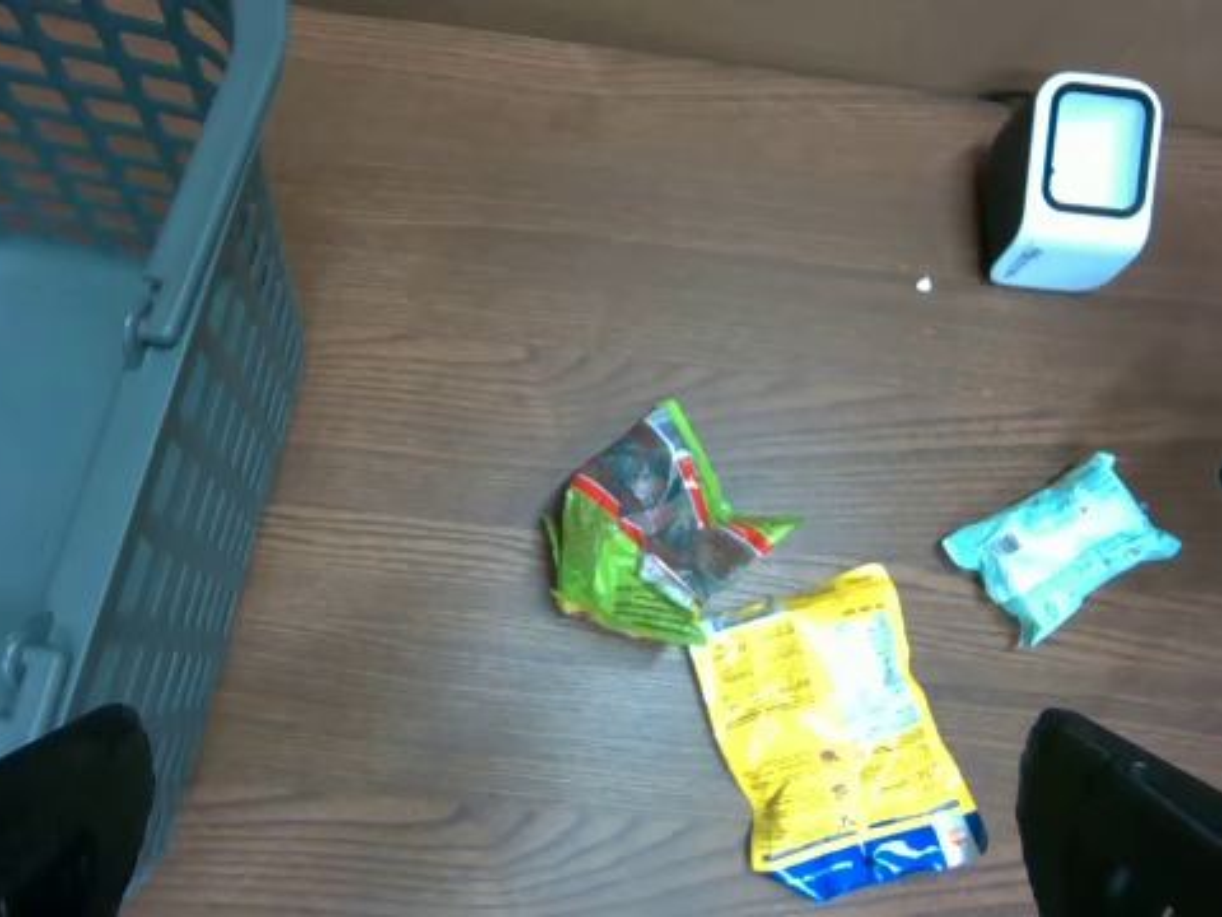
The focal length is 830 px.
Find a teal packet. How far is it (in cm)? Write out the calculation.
Position in the image: (1055, 546)
Endpoints: (988, 593), (1133, 499)
Apparent size = √((1133 - 988)² + (593 - 499)²) = 173 px
Actual size ≈ 10.8 cm
Depth = focal length · actual size / apparent size = 830 · 10.8 / 173 = 51.8 cm
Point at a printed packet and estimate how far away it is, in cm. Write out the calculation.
Position in the image: (838, 760)
Endpoints: (736, 778), (928, 710)
Apparent size = √((928 - 736)² + (778 - 710)²) = 204 px
Actual size ≈ 12.5 cm
Depth = focal length · actual size / apparent size = 830 · 12.5 / 204 = 50.9 cm
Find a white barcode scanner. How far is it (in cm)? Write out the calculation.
Position in the image: (1070, 169)
Endpoints: (1057, 288), (1079, 73)
Apparent size = √((1079 - 1057)² + (288 - 73)²) = 216 px
Actual size ≈ 14.1 cm
Depth = focal length · actual size / apparent size = 830 · 14.1 / 216 = 54.2 cm
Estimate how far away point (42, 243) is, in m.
0.505
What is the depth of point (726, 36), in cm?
61.3
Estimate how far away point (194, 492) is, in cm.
32.9
